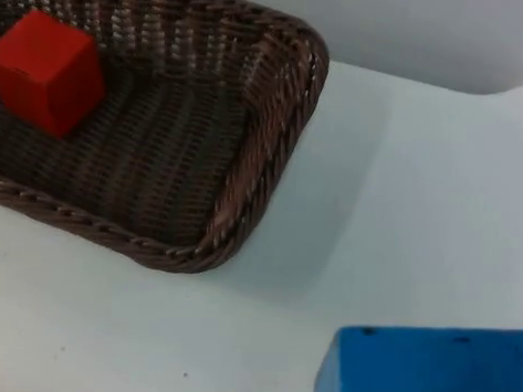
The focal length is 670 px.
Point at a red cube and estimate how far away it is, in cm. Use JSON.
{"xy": [44, 71], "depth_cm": 40.7}
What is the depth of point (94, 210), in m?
0.43
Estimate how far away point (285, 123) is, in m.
0.40
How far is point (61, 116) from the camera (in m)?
0.43
